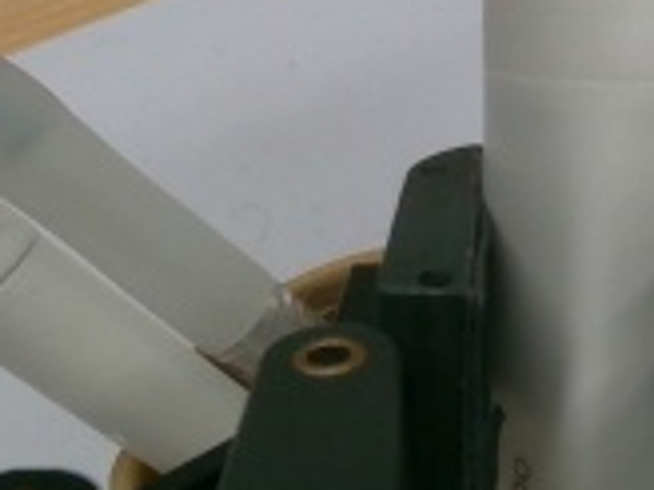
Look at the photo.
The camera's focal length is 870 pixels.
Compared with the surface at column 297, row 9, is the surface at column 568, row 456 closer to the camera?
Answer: Yes.
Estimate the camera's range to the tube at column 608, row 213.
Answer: ~7.9 cm.
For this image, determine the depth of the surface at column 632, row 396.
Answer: ~8.3 cm.
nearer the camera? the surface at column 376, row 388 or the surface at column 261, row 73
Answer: The surface at column 376, row 388.
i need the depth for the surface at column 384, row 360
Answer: ~7.1 cm.
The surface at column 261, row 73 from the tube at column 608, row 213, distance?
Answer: ~18.1 cm.
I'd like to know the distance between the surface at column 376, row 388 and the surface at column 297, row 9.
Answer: ~21.0 cm.
